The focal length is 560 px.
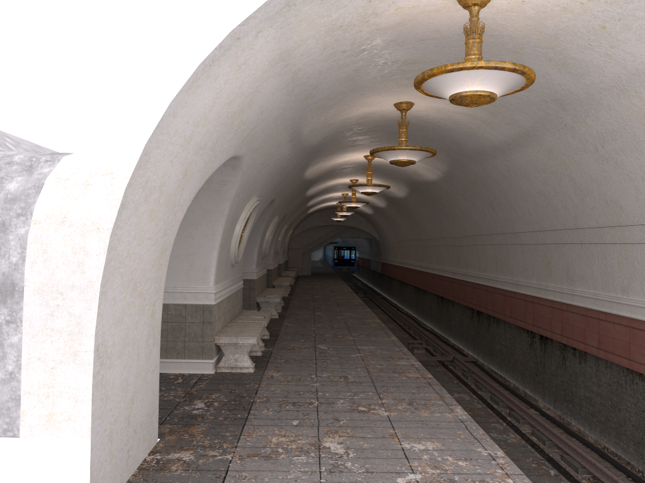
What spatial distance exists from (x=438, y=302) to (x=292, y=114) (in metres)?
13.2

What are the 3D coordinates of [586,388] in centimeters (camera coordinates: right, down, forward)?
(411, 230, 869)

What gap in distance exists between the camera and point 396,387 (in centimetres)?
732

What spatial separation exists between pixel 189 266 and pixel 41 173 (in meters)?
2.65

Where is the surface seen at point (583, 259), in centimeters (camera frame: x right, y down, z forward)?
(399, 27, 854)

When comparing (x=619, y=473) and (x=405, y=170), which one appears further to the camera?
(x=405, y=170)

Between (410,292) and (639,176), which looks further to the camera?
(410,292)

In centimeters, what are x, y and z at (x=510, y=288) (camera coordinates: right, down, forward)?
(396, 99, 1175)

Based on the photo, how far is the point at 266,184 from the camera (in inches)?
386

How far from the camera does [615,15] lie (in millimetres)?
4647

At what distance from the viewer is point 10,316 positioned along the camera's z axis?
5161 millimetres

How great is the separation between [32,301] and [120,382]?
5.59ft

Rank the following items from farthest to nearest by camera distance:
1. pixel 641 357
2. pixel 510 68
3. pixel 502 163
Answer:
pixel 502 163 > pixel 641 357 > pixel 510 68

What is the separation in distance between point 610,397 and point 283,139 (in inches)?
234

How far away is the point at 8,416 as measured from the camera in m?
5.15

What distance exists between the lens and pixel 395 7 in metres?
4.82

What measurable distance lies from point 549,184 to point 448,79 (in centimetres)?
484

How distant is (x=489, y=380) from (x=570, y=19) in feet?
29.2

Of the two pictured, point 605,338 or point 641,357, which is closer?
point 641,357

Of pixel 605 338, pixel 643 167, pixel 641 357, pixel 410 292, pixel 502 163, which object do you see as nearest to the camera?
pixel 643 167

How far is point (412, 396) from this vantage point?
22.5 ft

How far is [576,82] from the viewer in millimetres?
6004

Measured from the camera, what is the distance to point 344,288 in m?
24.5
